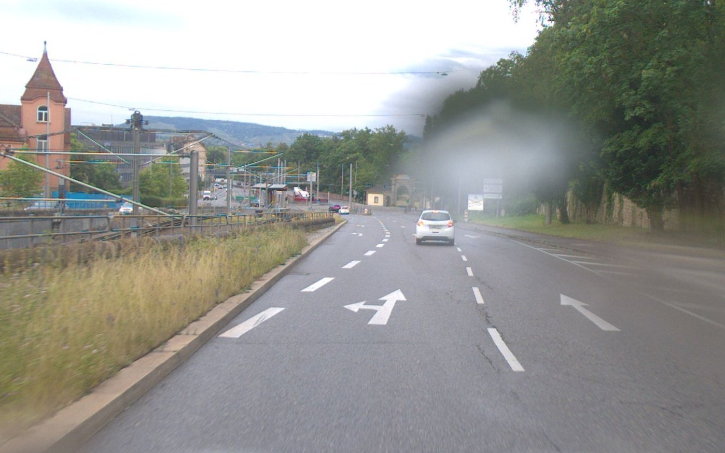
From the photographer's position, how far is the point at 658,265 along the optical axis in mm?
23116

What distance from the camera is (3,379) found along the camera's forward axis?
19.1 feet

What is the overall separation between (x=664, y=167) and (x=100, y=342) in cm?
2959

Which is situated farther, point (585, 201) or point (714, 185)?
point (585, 201)

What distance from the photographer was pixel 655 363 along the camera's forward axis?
28.4 feet

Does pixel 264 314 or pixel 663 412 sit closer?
pixel 663 412

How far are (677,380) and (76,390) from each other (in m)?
5.23

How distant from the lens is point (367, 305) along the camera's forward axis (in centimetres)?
1381

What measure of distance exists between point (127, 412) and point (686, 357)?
5.91 meters

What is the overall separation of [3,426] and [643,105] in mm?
28927

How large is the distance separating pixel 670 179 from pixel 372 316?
24.3 metres

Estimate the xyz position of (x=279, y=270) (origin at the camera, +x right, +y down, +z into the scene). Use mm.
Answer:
(-1908, 962, 19551)

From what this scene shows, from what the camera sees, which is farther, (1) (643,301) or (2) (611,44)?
(2) (611,44)

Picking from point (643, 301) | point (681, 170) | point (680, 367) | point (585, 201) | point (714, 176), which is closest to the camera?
point (680, 367)

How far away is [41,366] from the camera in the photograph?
21.0 feet

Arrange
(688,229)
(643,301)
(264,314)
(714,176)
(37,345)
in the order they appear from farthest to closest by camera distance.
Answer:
(688,229)
(714,176)
(643,301)
(264,314)
(37,345)

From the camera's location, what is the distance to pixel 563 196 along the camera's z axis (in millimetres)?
57102

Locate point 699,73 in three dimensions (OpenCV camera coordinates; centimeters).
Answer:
(1187, -512, 2885)

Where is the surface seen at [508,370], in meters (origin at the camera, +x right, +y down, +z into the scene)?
(1.43, 1.34, 8.19)

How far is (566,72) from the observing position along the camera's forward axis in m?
35.7

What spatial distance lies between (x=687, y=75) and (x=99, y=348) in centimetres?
3014

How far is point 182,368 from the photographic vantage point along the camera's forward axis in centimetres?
824

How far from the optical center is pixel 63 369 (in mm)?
6325
